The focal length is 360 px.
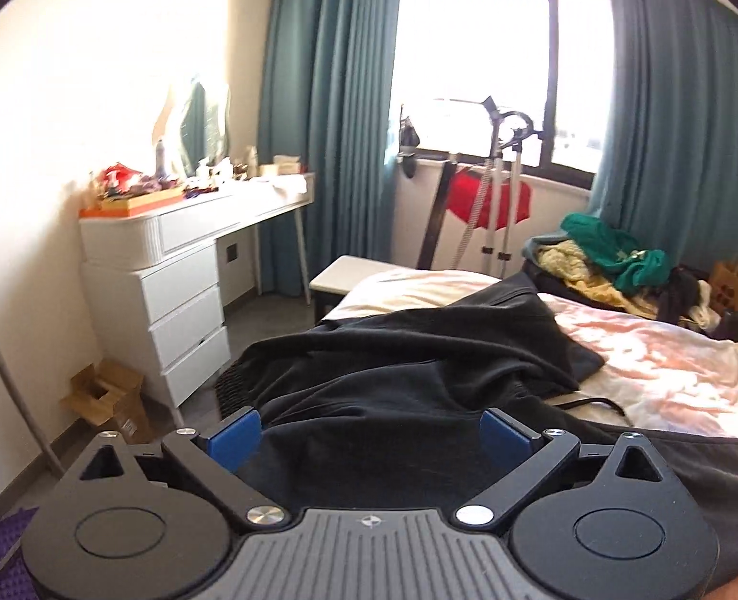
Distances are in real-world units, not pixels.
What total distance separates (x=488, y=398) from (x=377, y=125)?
1755mm

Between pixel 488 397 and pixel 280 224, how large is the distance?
1.89 meters

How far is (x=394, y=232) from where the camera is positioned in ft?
6.77

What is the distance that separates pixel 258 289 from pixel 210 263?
103.7 centimetres

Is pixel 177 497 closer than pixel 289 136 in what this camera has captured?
Yes

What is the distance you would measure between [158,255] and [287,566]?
3.780 ft

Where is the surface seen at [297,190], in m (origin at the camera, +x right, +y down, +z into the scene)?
(-0.362, -0.565, 1.741)

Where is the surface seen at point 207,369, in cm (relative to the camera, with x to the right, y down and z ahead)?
(-64.3, 26.6, 129.3)

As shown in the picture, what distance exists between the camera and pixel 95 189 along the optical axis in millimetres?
999

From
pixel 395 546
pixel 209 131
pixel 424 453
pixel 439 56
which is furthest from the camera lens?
pixel 439 56

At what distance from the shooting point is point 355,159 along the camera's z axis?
74.82 inches

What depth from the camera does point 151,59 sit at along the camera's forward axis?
1.06m

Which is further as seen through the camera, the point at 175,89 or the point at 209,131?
the point at 209,131

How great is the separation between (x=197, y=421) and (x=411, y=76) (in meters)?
2.18

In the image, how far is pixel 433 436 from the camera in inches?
13.25

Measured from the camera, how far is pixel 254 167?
170.1cm

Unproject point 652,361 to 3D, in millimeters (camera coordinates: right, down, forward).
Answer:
(569, 110, 539)

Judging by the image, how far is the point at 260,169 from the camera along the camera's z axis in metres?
1.73

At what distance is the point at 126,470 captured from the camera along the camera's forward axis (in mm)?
63

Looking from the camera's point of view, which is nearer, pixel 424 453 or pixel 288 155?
pixel 424 453

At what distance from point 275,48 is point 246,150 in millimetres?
752

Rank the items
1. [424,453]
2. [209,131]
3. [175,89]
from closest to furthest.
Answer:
1. [424,453]
2. [175,89]
3. [209,131]

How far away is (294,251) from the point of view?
83.38 inches
